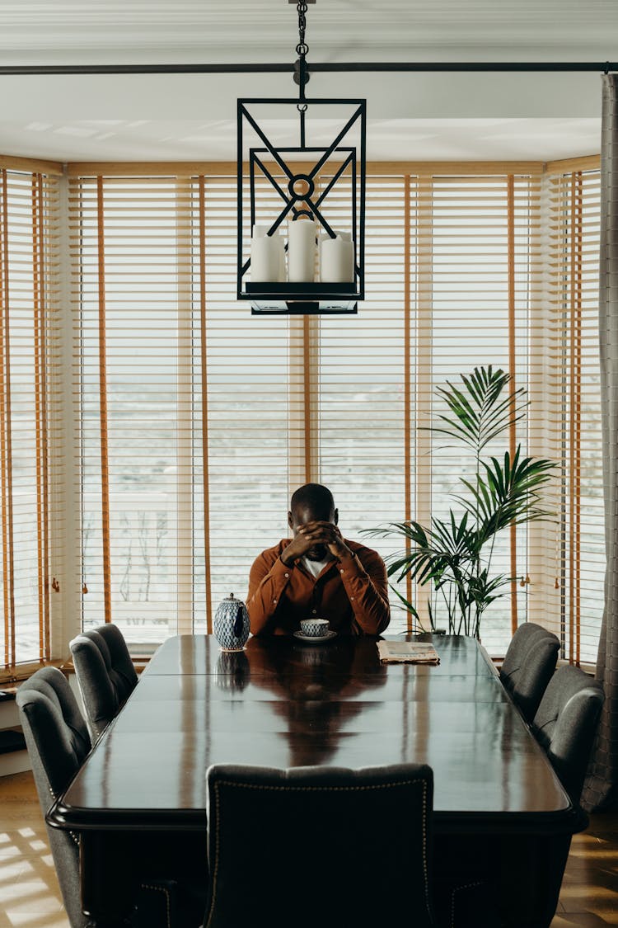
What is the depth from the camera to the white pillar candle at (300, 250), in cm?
255.3
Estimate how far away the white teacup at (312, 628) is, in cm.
311.5
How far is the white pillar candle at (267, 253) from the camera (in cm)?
254.7
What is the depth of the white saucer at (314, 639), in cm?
311.9
